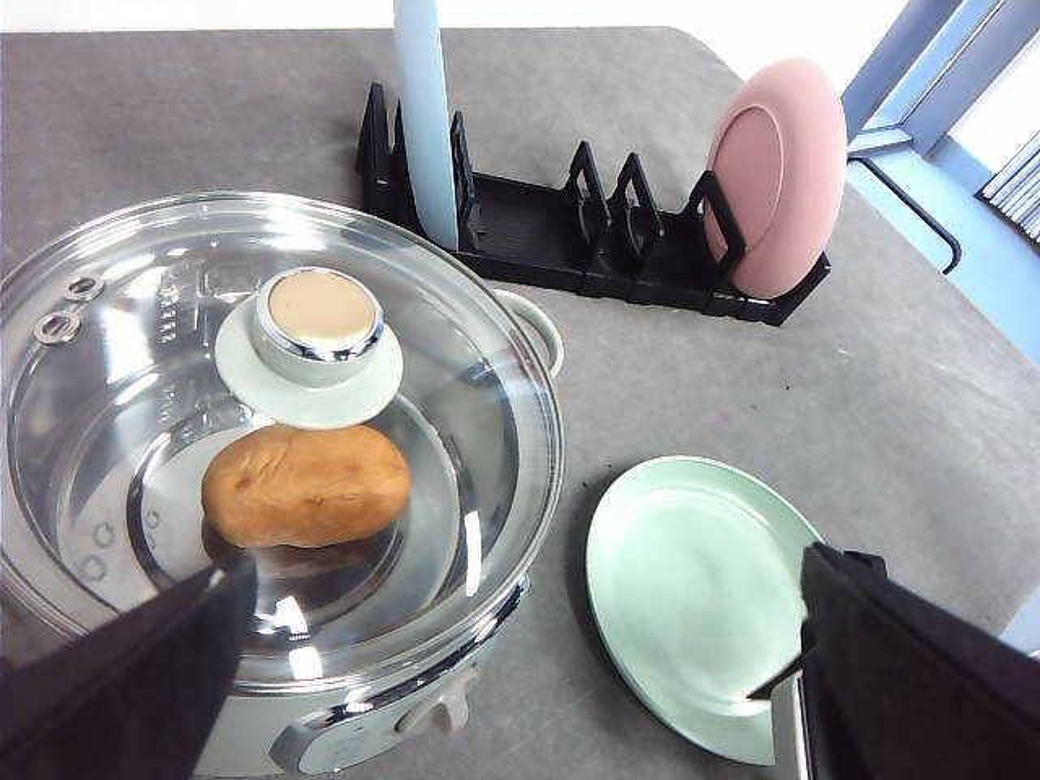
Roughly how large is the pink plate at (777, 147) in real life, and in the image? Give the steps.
True size ≈ 18.8 cm
Edges: (777, 62), (777, 294)
Size in pixels = 294 - 62 = 232 px
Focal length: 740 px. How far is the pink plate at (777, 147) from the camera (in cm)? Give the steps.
Distance = focal length × true size / size in pixels = 740 × 18.8 / 232 = 60.0 cm
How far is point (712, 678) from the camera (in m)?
0.460
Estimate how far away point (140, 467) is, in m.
0.374
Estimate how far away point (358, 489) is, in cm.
35.0
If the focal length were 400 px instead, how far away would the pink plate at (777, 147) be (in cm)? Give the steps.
Distance = focal length × true size / size in pixels = 400 × 18.8 / 232 = 32.4 cm
